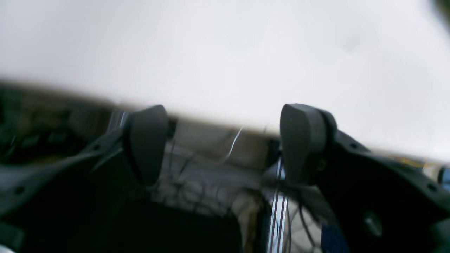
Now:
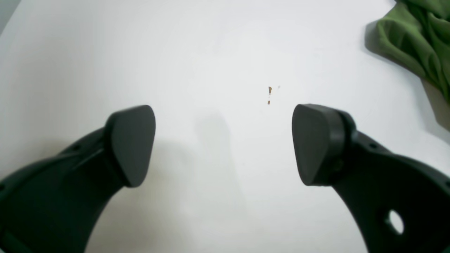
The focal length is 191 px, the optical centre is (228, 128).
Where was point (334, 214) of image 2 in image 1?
[328, 71]
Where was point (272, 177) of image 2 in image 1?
[278, 37]
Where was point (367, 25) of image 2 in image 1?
out of view
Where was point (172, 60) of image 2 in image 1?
out of view
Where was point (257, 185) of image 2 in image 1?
[262, 43]
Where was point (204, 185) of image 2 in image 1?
[213, 39]
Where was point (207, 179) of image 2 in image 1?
[217, 34]
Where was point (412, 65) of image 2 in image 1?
out of view
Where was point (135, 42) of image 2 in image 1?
out of view
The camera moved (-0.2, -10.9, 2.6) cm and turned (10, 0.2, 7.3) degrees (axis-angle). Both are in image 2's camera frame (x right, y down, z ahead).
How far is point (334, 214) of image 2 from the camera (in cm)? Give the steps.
Same point in image 1: (328, 71)
Lens distortion: small
Without the rotation = (328, 71) rotated by (-10, -0.2, -7.3) degrees = (317, 94)
Shift in y = 94 - 214 = -120 px
Pixels from centre = 94 - 128 = -34 px
Depth = (focal length · move down - pixels from centre · move ahead) / shift = (191 · (-10.9) - (-34) · 2.6) / (-120) = (-2081.9 - (-88.4)) / (-120) = -1993.5 / (-120) = 16.6 cm
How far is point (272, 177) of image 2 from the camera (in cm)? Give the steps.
Same point in image 1: (278, 37)
Lens distortion: small
Without the rotation = (278, 37) rotated by (-10, -0.2, -7.3) degrees = (265, 70)
Shift in y = 70 - 177 = -107 px
Pixels from centre = 70 - 128 = -58 px
Depth = (focal length · move down - pixels from centre · move ahead) / shift = (191 · (-10.9) - (-58) · 2.6) / (-107) = (-2081.9 - (-150.8)) / (-107) = -1931.1 / (-107) = 18.0 cm
